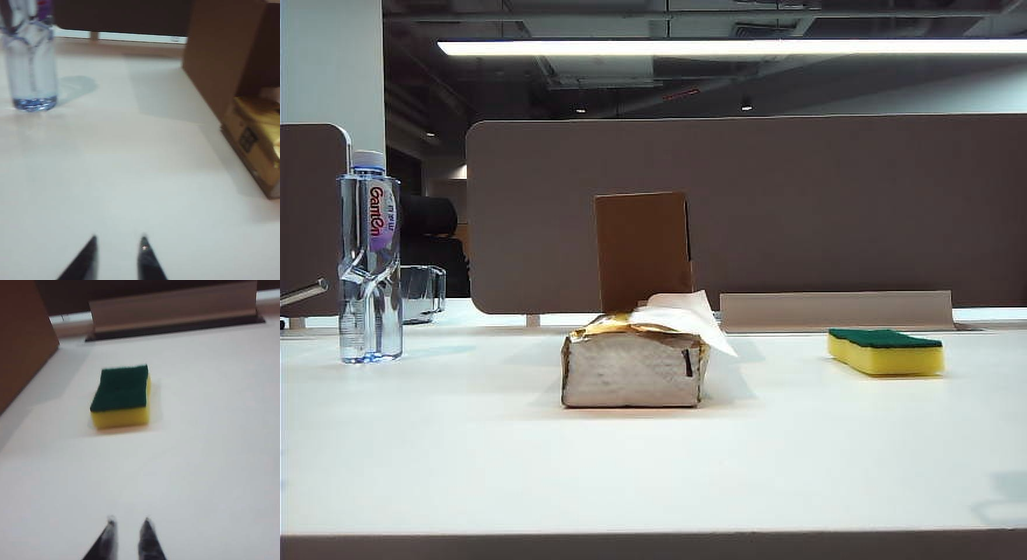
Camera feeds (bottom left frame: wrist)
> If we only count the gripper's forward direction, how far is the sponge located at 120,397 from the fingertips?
0.238 metres
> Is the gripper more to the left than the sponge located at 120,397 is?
No
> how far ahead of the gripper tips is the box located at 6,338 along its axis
0.345 metres
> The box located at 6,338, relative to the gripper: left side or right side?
Left
